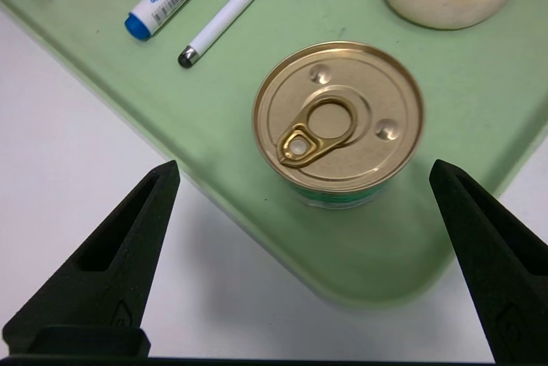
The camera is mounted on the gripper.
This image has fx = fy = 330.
grip width for the can located at (339, 108):
6.1 cm
